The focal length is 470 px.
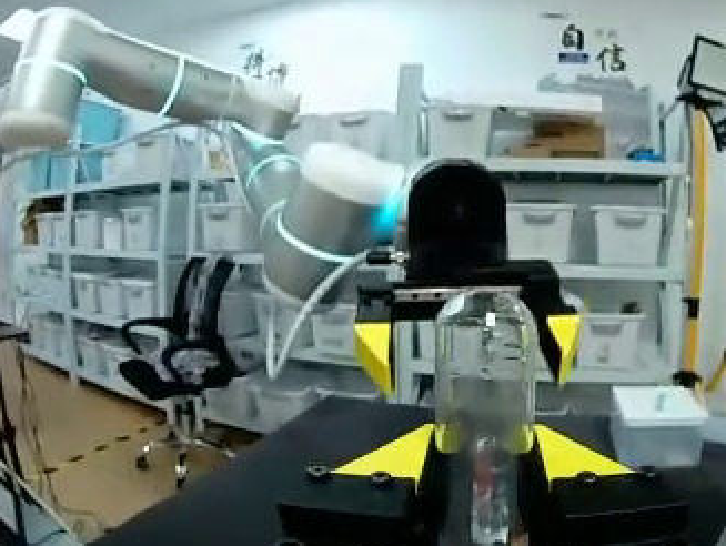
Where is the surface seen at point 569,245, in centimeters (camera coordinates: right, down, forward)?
(79.3, -10.8, 168.7)

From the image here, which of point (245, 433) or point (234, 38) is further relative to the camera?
point (234, 38)

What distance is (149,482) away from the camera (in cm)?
177.1

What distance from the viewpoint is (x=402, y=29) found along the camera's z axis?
2.448 metres

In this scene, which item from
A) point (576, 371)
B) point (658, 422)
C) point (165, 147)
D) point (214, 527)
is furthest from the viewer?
point (165, 147)

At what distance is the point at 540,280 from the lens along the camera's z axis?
288 mm

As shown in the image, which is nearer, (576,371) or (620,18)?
(576,371)

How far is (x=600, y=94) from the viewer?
2.032m

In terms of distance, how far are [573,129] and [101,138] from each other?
324.6 cm

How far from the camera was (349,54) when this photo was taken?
2.576m

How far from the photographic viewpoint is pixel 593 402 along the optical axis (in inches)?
73.43

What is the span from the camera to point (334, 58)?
8.580ft

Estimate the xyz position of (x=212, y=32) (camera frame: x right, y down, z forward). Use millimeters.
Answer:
(-1218, -1714, 3028)

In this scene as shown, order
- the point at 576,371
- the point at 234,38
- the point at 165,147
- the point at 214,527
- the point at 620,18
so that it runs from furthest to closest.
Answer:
the point at 234,38 > the point at 165,147 > the point at 620,18 > the point at 576,371 > the point at 214,527

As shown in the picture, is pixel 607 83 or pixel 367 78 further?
pixel 367 78

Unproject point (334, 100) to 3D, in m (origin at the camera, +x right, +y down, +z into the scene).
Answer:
(-0.202, -0.986, 2.607)

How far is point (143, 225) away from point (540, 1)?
2578 millimetres

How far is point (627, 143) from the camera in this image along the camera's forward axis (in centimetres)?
198.6

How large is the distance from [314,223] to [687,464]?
19.32 inches

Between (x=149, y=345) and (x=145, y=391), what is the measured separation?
0.787 meters

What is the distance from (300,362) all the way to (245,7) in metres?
2.413

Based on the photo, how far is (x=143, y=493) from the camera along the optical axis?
1.668m

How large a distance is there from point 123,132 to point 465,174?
377.8cm
